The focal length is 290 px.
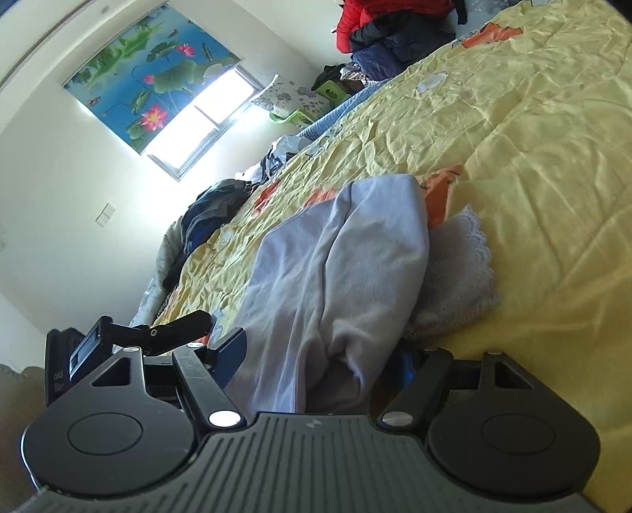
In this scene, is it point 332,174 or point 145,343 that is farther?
point 332,174

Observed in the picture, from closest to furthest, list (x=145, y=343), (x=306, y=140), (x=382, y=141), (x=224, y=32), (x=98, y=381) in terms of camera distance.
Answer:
(x=98, y=381) → (x=145, y=343) → (x=382, y=141) → (x=306, y=140) → (x=224, y=32)

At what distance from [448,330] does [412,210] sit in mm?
63

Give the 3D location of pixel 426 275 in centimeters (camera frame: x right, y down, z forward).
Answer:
(6.4, 0.6, 15.5)

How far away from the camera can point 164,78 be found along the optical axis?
6.229 ft

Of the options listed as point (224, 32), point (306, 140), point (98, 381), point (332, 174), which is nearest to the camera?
point (98, 381)

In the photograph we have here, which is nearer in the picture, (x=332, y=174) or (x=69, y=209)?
(x=332, y=174)

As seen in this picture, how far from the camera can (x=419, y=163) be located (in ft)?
0.807

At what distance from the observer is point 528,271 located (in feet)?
0.357

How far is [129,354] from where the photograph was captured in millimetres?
78

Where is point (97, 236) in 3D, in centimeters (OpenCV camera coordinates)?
(-167.6, -21.6, 185.4)

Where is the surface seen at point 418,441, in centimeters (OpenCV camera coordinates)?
(2.1, 3.5, 4.8)

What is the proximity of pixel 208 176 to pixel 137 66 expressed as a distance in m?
1.270

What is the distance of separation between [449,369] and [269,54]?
3.004 metres

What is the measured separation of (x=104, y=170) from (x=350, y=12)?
2045 mm

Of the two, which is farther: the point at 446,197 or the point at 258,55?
the point at 258,55

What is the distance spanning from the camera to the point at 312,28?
6.413ft

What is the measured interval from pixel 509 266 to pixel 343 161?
13.02 inches

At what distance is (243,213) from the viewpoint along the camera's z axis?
78.0cm

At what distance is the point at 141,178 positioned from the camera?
1.970 m

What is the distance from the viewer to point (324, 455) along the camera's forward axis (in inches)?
1.82

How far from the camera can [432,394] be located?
0.066m

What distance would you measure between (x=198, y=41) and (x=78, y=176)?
5.173 ft
